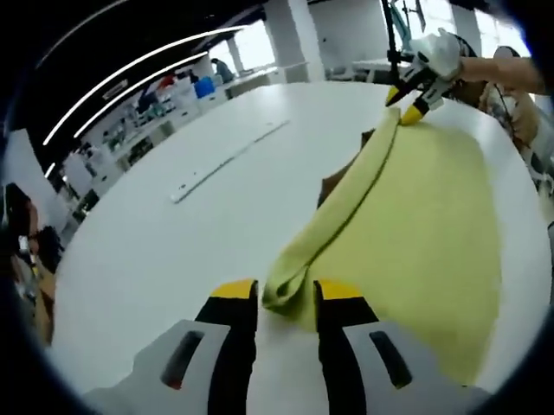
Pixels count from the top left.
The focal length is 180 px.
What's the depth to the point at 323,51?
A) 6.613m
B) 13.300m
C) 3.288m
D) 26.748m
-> C) 3.288m
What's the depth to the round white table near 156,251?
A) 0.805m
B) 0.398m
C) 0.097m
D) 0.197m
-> D) 0.197m
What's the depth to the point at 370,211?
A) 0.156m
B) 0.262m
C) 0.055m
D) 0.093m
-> A) 0.156m
